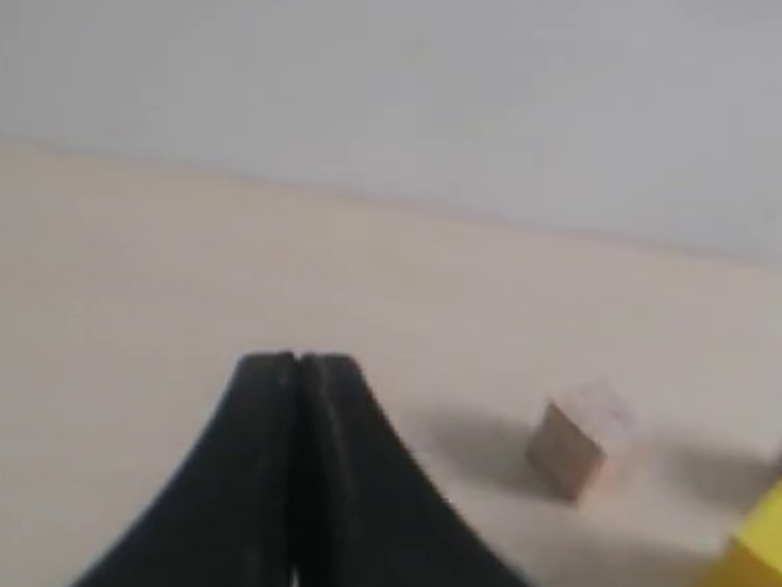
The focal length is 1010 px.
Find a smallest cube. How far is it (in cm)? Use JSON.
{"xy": [586, 441], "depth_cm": 49.5}
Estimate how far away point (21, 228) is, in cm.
59.4
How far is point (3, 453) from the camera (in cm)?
45.0
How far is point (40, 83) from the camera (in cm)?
65.3
